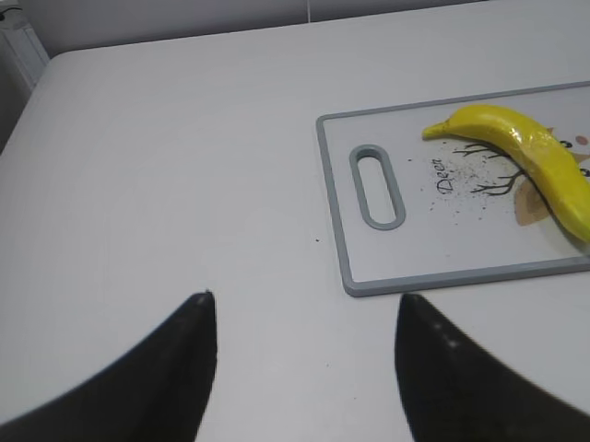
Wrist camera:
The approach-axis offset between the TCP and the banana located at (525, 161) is 309 millimetres.
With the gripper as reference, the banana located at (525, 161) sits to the right.
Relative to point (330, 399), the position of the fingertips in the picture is higher.
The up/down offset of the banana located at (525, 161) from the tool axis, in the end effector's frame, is 35 millimetres down.
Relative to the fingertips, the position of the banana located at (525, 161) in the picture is higher.
